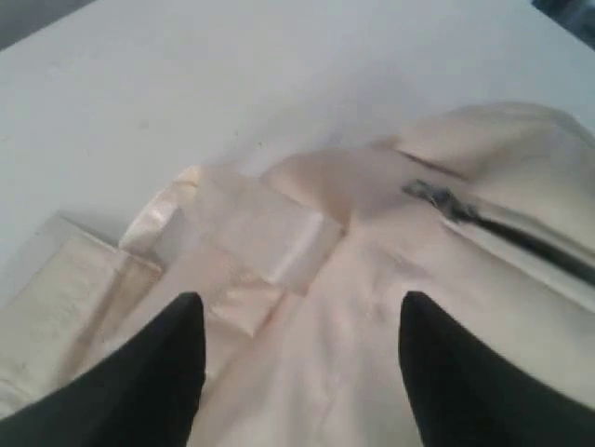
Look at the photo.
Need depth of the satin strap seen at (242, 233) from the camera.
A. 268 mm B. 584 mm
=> A
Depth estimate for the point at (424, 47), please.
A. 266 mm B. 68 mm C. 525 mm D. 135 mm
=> C
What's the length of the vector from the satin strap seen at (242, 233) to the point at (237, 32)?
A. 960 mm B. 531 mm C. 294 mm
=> C
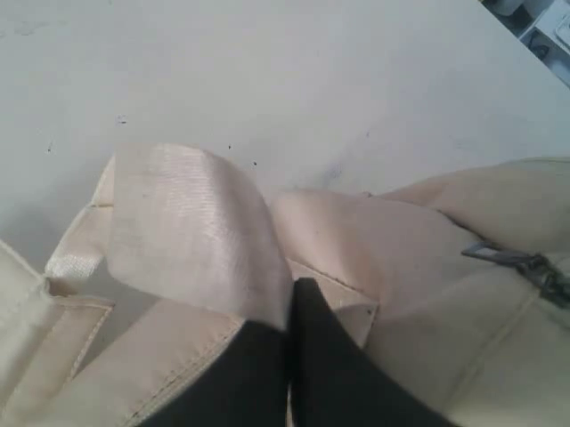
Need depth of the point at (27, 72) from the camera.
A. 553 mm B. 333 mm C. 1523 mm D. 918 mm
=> B
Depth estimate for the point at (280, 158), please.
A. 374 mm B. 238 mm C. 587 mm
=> A
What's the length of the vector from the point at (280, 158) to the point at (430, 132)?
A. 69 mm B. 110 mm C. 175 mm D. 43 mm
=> C
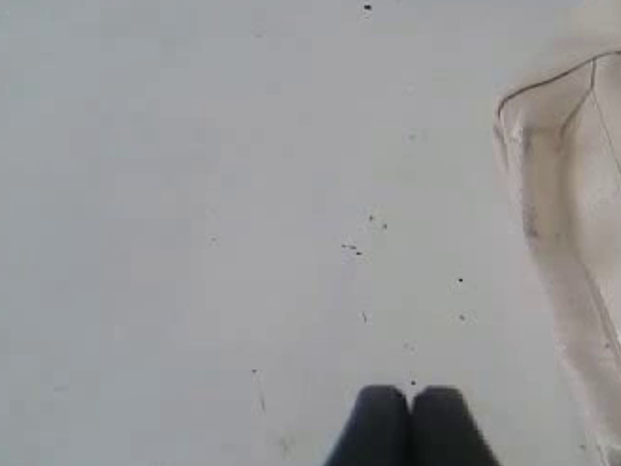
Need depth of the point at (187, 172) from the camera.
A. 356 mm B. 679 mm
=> A
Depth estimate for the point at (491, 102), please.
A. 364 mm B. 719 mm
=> A
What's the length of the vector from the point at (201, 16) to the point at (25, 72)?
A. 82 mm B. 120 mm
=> A
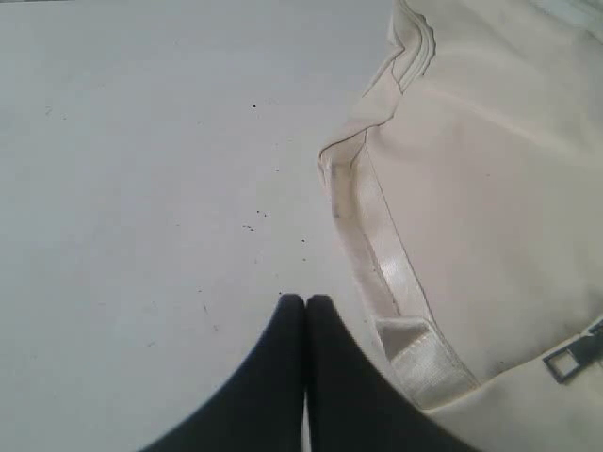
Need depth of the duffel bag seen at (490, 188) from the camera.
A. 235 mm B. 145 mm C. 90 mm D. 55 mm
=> A
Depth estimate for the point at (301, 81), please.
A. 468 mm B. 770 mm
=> A
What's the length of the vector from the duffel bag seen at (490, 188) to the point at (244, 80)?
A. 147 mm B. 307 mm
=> B
